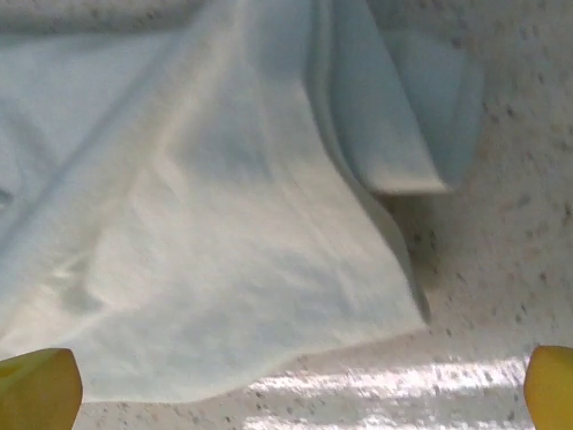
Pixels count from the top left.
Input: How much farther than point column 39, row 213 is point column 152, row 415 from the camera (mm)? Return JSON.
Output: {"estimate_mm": 30}
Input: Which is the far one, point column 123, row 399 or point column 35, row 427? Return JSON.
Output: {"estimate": "point column 123, row 399"}
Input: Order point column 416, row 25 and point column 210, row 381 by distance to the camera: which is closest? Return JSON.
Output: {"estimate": "point column 416, row 25"}
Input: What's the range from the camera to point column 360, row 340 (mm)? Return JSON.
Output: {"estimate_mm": 154}
